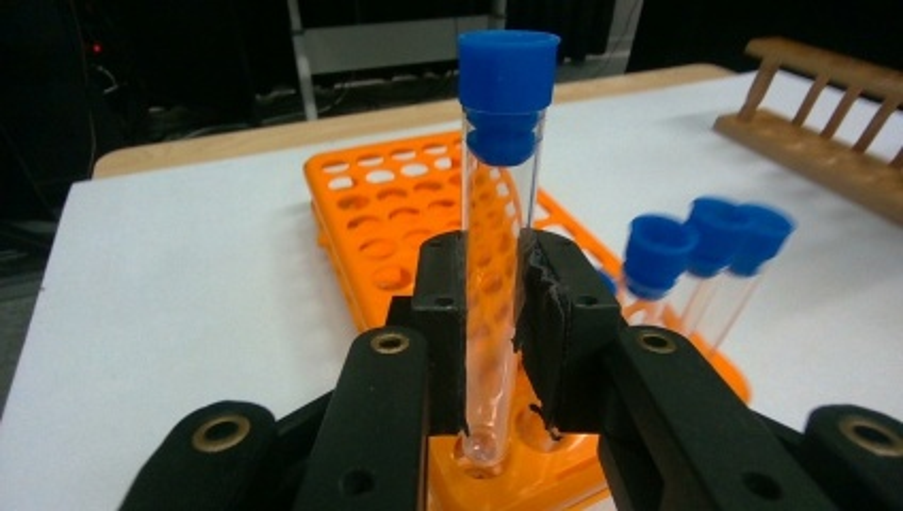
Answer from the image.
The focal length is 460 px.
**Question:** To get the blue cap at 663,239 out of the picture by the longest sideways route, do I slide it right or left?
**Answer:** left

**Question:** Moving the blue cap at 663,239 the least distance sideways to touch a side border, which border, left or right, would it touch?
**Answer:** right

